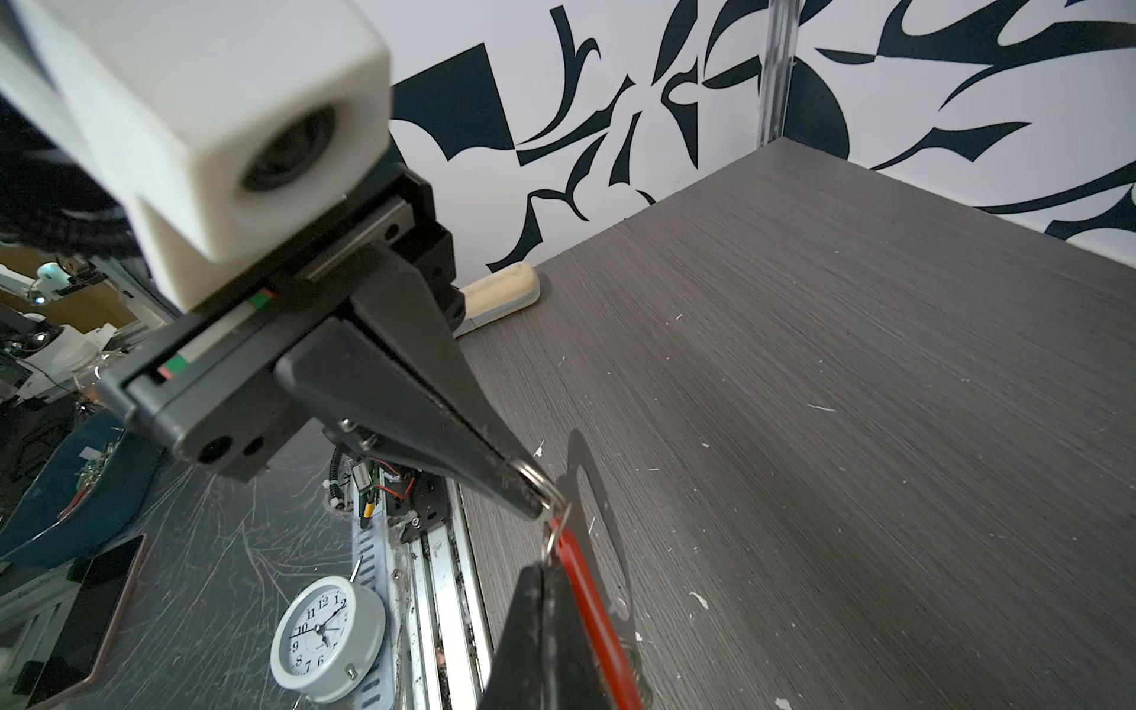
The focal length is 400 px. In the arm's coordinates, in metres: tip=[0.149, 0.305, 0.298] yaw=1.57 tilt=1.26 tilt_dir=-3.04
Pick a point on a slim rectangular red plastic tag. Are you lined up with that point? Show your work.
Slim rectangular red plastic tag: pixel (593, 605)
Spot straight below the gripper: below the image
Gap right in the image ≈ 0.013 m
Gap up in the image ≈ -0.005 m, ignoring height (the point only appears above the landing spot because of the viewpoint)
Image right, in the arm's axes = (cos(yaw), sin(yaw)) = (cos(1.57), sin(1.57)) = (0.001, 1.000)
Image up, in the arm's axes = (-sin(yaw), cos(yaw)) = (-1.000, 0.001)
Move = gap right × image right + gap up × image up = 0.013 × (0.001, 1.000) + (-0.005) × (-1.000, 0.001) = (0.005, 0.013) m
New position = tip + move = (0.149, 0.305) + (0.005, 0.013) = (0.154, 0.318) m
Distance to move = √(0.005² + 0.013²) = 0.014 m
Lined up (within 0.02 m)? 0.014 < 0.02, so yes
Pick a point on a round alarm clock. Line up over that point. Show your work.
Round alarm clock: pixel (320, 631)
Spot straight below the gripper: below the image
Gap right in the image ≈ -0.276 m
Gap up in the image ≈ 0.058 m
Image right, in the arm's axes = (cos(yaw), sin(yaw)) = (cos(1.57), sin(1.57)) = (0.001, 1.000)
Image up, in the arm's axes = (-sin(yaw), cos(yaw)) = (-1.000, 0.001)
Move = gap right × image right + gap up × image up = -0.276 × (0.001, 1.000) + 0.058 × (-1.000, 0.001) = (-0.058, -0.276) m
New position = tip + move = (0.149, 0.305) + (-0.058, -0.276) = (0.091, 0.029) m
Distance to move = √((-0.058)² + (-0.276)²) = 0.282 m
Lined up to begin with (within 0.02 m)? 0.282 ≥ 0.02, so no
